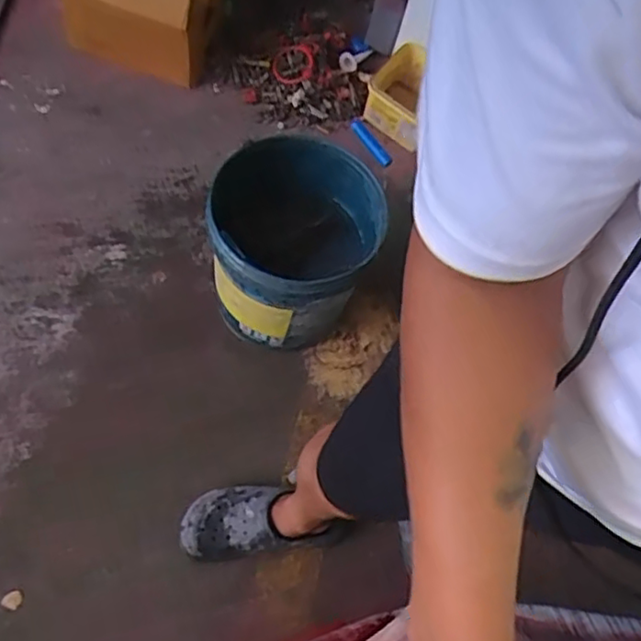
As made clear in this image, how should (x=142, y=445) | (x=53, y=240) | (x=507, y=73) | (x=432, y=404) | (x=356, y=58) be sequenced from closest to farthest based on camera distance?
1. (x=507, y=73)
2. (x=432, y=404)
3. (x=142, y=445)
4. (x=53, y=240)
5. (x=356, y=58)

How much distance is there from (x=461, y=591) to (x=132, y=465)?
0.997 metres

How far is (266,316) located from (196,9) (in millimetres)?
895

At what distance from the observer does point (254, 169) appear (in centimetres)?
116.3

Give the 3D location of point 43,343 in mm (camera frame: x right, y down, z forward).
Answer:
(-565, 48, 1341)

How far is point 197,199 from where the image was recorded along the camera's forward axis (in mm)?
1585

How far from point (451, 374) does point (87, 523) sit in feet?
3.375

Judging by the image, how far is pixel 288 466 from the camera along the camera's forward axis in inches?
49.50

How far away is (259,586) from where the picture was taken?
3.815ft

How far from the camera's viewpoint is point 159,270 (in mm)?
1457

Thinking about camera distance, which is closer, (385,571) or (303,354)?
(385,571)

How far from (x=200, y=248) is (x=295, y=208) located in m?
0.348

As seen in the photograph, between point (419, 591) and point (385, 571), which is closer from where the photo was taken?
point (419, 591)

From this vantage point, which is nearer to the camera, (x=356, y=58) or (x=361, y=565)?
(x=361, y=565)

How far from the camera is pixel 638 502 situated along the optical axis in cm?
45.7

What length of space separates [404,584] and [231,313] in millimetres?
599

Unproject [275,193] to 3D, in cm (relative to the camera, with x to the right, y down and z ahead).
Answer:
(-8.1, -23.2, 120.1)

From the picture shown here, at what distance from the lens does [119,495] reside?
1228mm

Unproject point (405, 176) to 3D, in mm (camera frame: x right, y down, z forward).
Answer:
(224, -379, 1732)

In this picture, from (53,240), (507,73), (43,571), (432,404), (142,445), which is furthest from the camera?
(53,240)

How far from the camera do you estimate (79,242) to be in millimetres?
1492

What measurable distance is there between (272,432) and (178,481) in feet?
0.660

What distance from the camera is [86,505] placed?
1207mm
